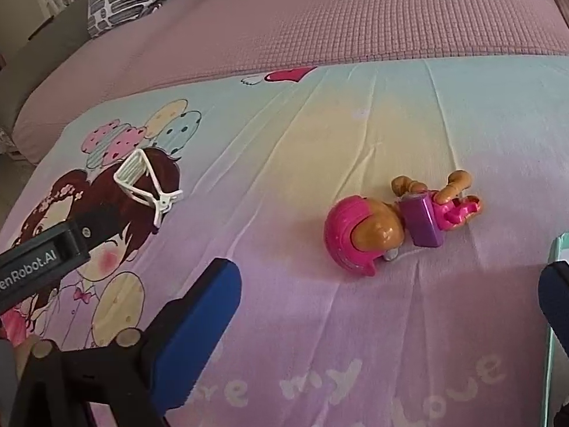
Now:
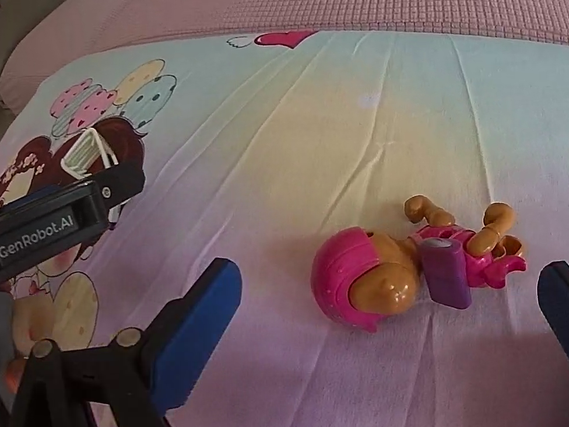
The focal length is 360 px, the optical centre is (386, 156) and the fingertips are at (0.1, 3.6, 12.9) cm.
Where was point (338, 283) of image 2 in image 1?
[342, 230]
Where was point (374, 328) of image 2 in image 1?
[373, 271]
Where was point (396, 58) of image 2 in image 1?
[381, 80]
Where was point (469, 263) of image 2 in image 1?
[436, 210]
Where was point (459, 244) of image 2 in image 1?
[426, 196]
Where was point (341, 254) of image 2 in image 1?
[344, 211]
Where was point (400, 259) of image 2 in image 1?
[387, 212]
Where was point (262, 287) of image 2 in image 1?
[286, 257]
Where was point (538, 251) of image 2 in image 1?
[500, 209]
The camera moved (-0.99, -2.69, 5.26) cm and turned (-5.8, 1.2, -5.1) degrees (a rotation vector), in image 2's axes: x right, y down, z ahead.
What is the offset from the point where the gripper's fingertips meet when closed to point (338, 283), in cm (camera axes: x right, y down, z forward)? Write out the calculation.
Same point in image 1: (342, 230)
Lens distortion: small
With the camera's turn undone = (342, 230) rotated by (5.8, -1.2, 5.1) degrees = (330, 188)
Disparity in y = 188 - 283 = -95 px
Pixels from centre = 188 - 156 = 32 px
Depth = (focal length · move down - pixels from centre · move ahead) / disparity = (360 · (-2.69) - 32 · 5.26) / (-95) = (-968.4 - 168.32) / (-95) = -1136.72 / (-95) = 12.0 cm
Right of the camera ≈ -1.7 cm
Down from the camera ≈ 4.4 cm
From the fingertips = (right, down, depth) - fingertips = (-1.7, 4.4, 12.0) - (0.1, 3.6, 12.9) = (-1.8, 0.8, -0.9) cm
Is that point where the fingertips would close? yes
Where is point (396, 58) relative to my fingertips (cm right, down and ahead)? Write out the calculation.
Same point in image 1: (381, 80)
Lens distortion: too large to triangulate
Estimated depth ≈ 23.4 cm
Right of the camera ≈ 0.6 cm
Down from the camera ≈ -6.6 cm
From the fingertips = (right, down, depth) - fingertips = (0.6, -6.6, 23.4) - (0.1, 3.6, 12.9) = (0.5, -10.2, 10.5) cm
Is that point where the fingertips would close? no
